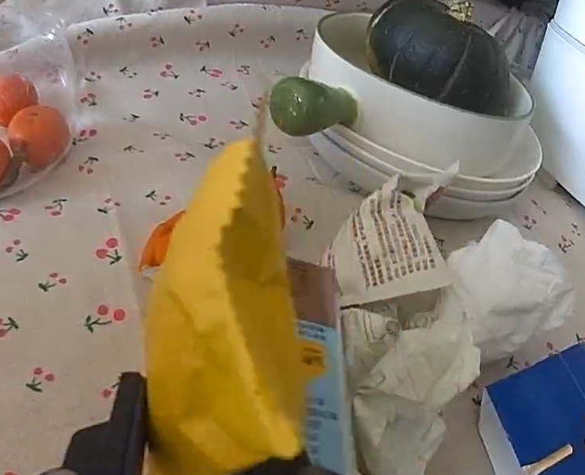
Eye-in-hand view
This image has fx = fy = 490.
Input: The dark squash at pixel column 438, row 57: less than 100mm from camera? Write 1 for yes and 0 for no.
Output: 0
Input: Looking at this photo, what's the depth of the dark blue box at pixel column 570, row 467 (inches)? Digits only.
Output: 6.4
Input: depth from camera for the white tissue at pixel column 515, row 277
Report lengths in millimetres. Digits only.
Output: 192
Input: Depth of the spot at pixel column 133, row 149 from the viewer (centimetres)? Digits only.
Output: 28.6
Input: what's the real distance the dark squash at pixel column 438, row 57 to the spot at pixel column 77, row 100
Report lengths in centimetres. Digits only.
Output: 24.2
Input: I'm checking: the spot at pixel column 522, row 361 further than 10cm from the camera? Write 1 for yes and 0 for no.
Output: 1
